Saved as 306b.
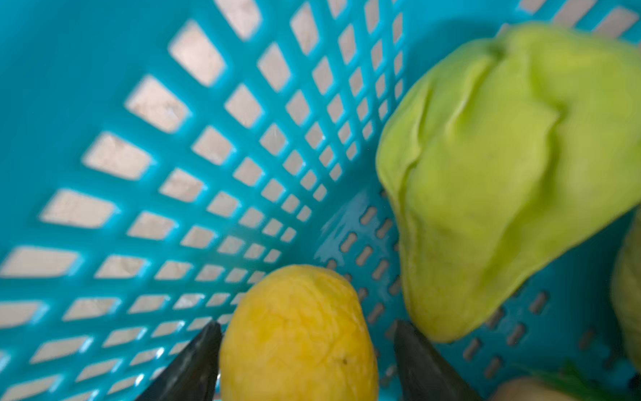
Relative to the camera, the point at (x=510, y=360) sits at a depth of 11 cm.
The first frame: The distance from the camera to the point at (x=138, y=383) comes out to 9 cm.
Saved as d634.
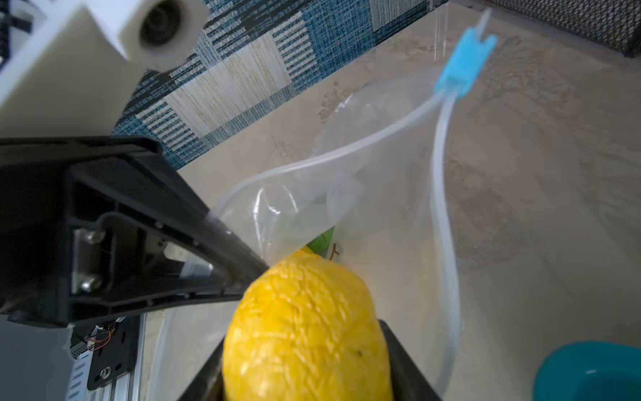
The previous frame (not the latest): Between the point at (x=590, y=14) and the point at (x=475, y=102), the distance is 4 cm.
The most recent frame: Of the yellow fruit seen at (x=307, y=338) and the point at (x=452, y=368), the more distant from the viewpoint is the point at (x=452, y=368).
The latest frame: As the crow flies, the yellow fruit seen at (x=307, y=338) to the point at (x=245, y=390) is 2 cm.
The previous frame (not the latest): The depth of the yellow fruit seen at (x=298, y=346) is 7 cm.
